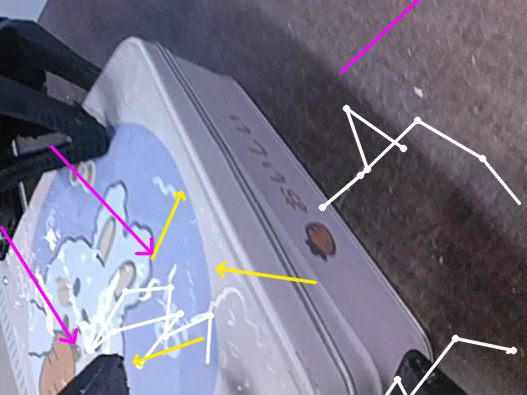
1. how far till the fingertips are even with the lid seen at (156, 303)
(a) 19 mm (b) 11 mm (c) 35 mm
(c) 35 mm
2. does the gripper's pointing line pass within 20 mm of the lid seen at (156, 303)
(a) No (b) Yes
(a) No
